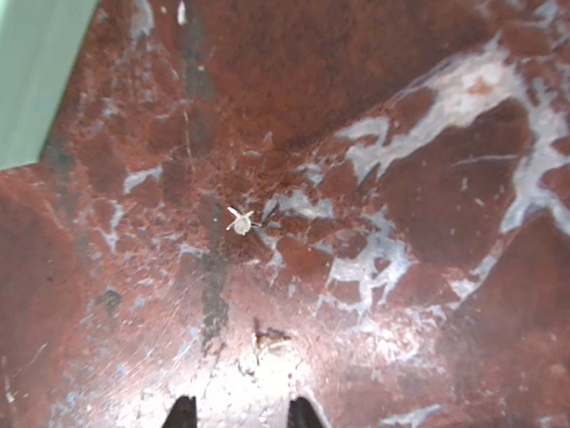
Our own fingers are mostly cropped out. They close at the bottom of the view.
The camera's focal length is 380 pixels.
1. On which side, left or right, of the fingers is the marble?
right
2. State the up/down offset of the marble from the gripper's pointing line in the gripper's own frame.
up by 0.071 m
